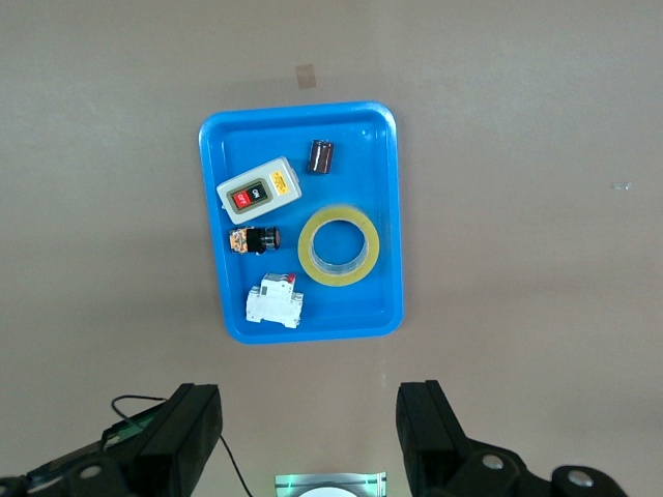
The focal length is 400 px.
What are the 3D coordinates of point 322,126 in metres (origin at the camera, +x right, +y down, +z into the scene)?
(-0.017, -0.174, 0.553)

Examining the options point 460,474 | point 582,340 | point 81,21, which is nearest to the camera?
point 460,474

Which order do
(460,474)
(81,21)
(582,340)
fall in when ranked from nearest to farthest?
(460,474) < (81,21) < (582,340)

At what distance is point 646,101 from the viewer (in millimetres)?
547

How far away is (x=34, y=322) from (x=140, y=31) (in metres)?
0.464

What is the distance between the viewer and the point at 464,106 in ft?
1.797

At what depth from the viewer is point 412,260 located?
602mm

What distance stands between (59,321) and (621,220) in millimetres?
867

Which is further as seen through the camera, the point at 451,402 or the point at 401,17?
the point at 451,402

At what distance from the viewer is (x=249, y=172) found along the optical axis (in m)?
0.520

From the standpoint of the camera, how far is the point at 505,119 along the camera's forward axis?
0.552 m

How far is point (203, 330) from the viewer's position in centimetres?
62.6

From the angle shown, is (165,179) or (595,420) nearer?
(165,179)

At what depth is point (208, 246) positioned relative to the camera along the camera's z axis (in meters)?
0.594

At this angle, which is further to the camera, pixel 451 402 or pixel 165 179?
pixel 451 402

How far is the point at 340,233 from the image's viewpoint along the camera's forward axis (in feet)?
1.937

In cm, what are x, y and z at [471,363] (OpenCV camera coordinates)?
(22.0, 17.9, 64.4)

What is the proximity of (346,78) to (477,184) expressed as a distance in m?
0.236

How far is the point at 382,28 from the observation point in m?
0.523

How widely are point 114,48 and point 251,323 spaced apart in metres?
0.420

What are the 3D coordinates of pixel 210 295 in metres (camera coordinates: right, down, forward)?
(-0.189, 0.065, 0.612)

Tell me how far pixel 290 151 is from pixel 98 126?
267 millimetres

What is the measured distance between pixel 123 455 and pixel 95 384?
0.618 metres
